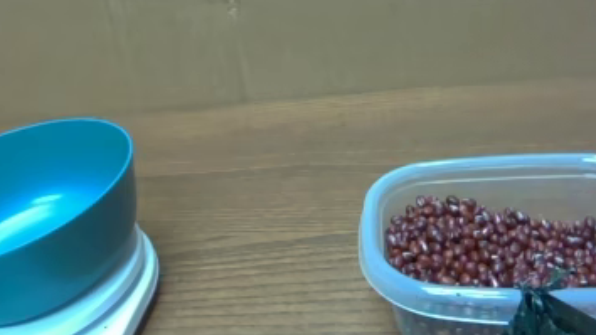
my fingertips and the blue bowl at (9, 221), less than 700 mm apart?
Yep.
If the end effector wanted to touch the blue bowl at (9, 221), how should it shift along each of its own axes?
Left: 184 mm, then down: 172 mm, then forward: 269 mm.
